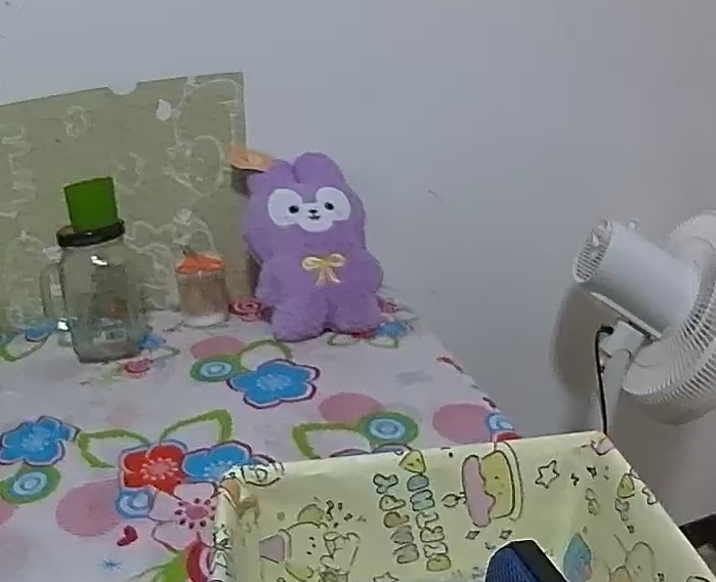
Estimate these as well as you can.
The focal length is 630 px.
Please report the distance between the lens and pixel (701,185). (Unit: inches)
37.0
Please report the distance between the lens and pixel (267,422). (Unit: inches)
19.9
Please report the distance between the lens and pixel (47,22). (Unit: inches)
24.7
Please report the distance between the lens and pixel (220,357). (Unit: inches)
24.8
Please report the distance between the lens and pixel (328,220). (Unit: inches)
26.9
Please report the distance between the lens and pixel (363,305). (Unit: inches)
26.7
